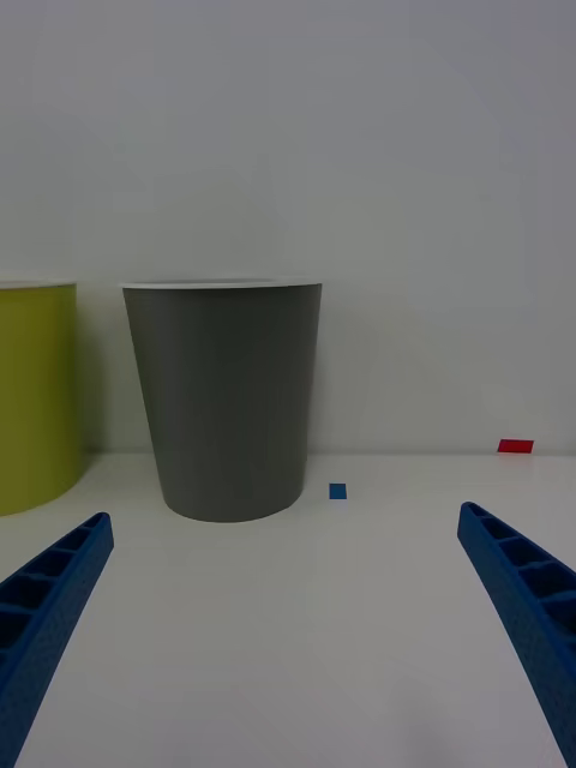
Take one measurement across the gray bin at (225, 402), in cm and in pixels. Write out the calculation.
Real size ≈ 16.3 cm
Edge pixels: (144, 401), (310, 401)
Size in the image = 310 - 144 = 166 px
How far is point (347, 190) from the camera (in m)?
0.532
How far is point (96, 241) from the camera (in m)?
0.558
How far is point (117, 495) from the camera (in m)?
0.514
